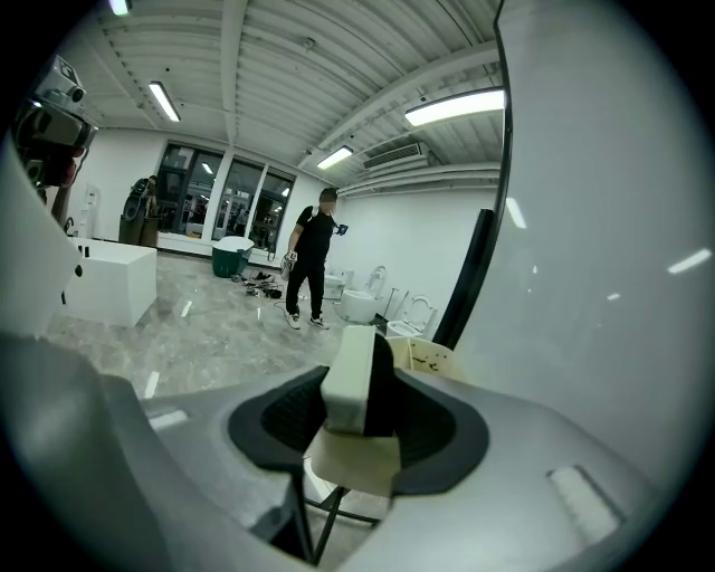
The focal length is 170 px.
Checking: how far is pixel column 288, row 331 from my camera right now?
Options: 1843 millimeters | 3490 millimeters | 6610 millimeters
1843 millimeters

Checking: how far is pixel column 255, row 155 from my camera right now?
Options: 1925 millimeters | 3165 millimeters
3165 millimeters

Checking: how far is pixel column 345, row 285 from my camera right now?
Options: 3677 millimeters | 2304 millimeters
3677 millimeters

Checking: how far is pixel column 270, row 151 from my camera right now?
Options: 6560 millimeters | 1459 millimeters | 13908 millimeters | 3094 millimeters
3094 millimeters

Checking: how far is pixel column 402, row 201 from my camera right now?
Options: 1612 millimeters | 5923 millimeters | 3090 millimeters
3090 millimeters

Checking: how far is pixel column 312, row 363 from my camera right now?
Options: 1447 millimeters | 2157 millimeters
1447 millimeters

